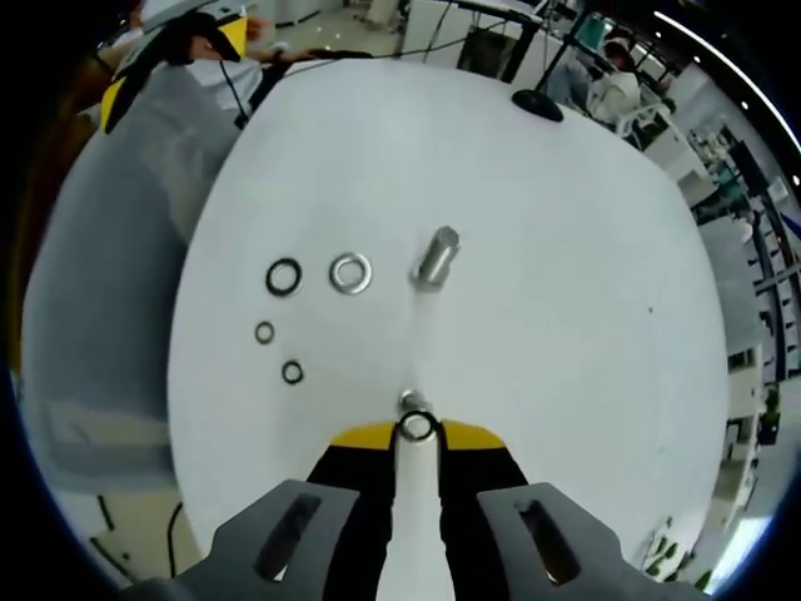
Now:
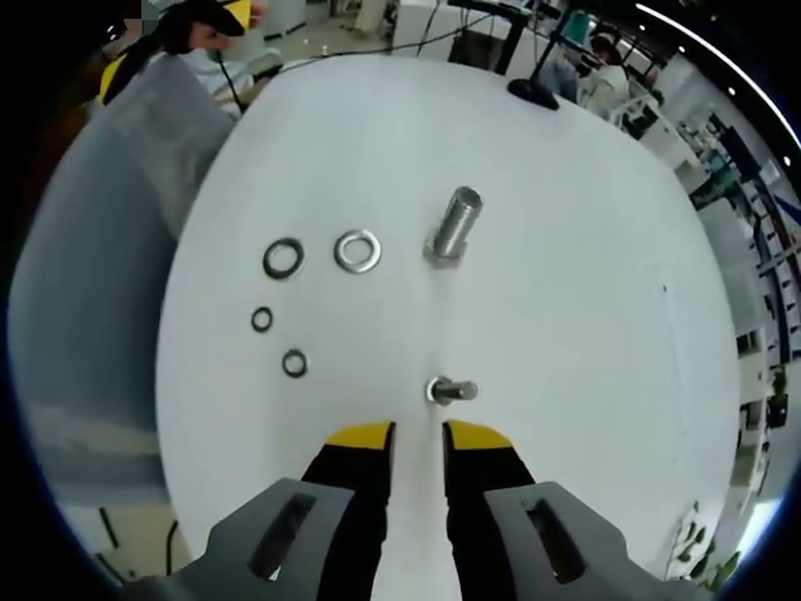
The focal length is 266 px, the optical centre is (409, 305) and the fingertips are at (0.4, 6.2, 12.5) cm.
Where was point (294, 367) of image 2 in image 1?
[292, 375]
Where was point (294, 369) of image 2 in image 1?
[292, 378]
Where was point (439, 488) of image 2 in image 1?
[433, 489]
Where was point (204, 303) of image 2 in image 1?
[212, 315]
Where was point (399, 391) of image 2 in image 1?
[383, 399]
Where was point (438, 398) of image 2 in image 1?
[407, 410]
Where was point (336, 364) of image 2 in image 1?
[331, 373]
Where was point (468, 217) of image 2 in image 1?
[448, 255]
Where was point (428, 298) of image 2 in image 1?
[413, 319]
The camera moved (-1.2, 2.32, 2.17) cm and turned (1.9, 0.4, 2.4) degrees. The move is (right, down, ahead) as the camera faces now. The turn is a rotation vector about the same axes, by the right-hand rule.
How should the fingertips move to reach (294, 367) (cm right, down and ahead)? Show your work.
Same point in image 1: (292, 375)
Lens distortion: too large to triangulate
Estimated depth ≈ 16.2 cm
Right of the camera ≈ -7.6 cm
Down from the camera ≈ 4.1 cm
Offset = (right, down, depth) − fingertips = (-7.6, 4.1, 16.2) − (0.4, 6.2, 12.5) = (-8.0, -2.1, 3.7) cm
Would the fingertips close on that exact spot? no
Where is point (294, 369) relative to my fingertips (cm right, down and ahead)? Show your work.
Same point in image 1: (292, 378)
Lens distortion: too large to triangulate
Estimated depth ≈ 16.2 cm
Right of the camera ≈ -7.7 cm
Down from the camera ≈ 4.3 cm
Offset = (right, down, depth) − fingertips = (-7.7, 4.3, 16.2) − (0.4, 6.2, 12.5) = (-8.1, -1.9, 3.7) cm
Would the fingertips close on that exact spot? no
